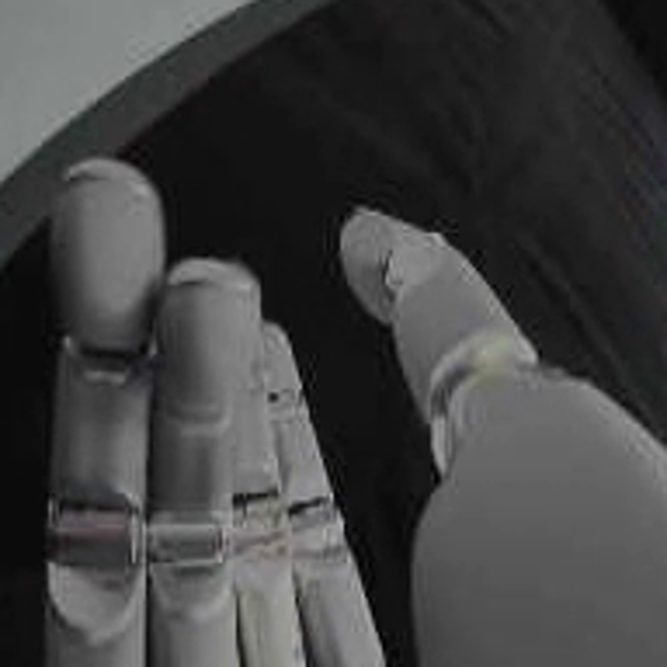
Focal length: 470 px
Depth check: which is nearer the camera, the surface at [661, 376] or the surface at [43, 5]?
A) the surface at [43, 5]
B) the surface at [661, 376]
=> A)
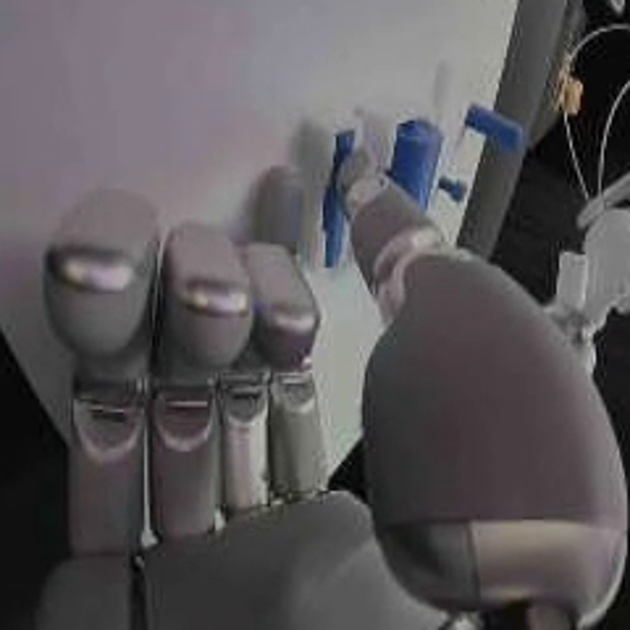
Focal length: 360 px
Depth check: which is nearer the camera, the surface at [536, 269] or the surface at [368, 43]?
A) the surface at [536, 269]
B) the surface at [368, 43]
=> B)
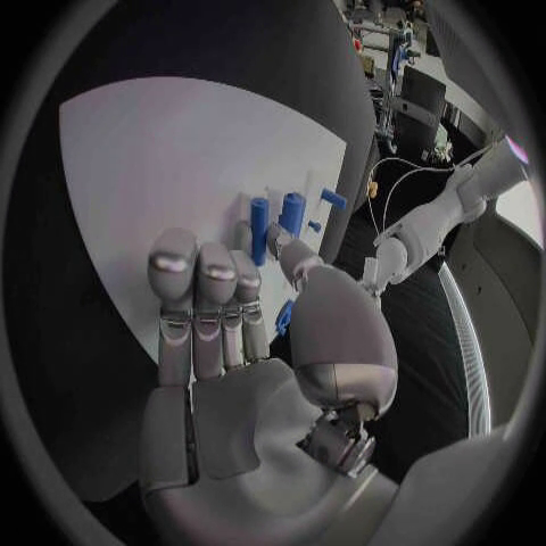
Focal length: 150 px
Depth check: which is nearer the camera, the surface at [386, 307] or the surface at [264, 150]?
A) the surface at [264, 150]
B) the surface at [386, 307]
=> A)
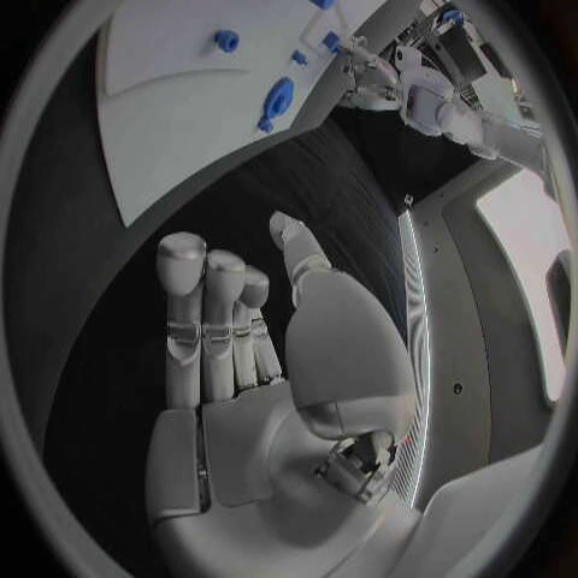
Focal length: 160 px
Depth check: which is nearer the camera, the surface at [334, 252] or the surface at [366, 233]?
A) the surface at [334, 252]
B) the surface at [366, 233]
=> A)
